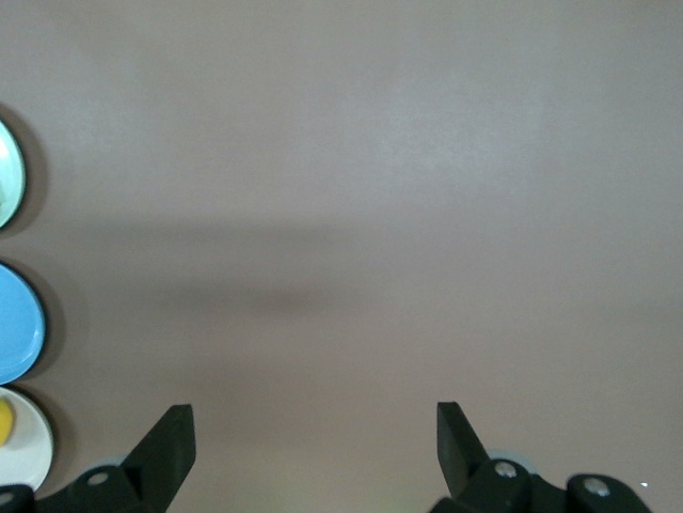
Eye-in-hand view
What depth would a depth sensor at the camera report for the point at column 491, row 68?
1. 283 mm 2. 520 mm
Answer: 2
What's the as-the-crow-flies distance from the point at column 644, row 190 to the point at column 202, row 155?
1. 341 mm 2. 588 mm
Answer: 2
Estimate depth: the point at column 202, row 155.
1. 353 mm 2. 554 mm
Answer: 2
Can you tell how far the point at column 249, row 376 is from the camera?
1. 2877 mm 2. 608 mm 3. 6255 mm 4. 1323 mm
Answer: 2
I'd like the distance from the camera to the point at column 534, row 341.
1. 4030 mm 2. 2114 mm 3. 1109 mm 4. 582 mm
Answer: 4
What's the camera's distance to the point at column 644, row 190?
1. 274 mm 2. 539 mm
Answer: 2
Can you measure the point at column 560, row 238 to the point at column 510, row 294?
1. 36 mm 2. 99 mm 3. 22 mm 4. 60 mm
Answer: 2
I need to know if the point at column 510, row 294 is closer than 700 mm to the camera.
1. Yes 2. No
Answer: 1
